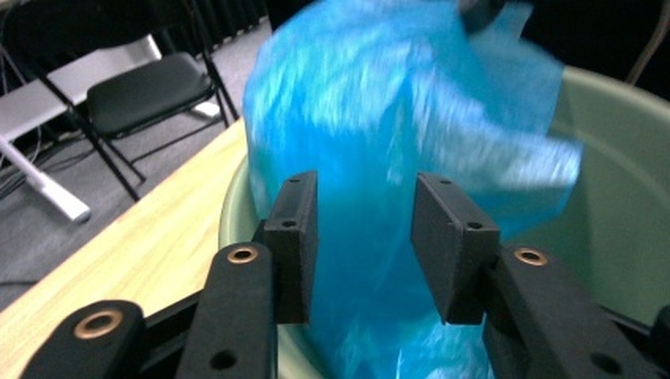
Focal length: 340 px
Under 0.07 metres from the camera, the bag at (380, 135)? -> no
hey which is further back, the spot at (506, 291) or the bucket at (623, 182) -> the bucket at (623, 182)
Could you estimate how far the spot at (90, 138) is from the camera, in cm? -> 100.8 centimetres
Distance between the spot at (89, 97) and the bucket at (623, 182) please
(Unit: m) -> 1.400 metres
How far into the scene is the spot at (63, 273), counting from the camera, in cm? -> 40.3 centimetres
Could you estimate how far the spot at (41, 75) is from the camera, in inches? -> 35.2 inches
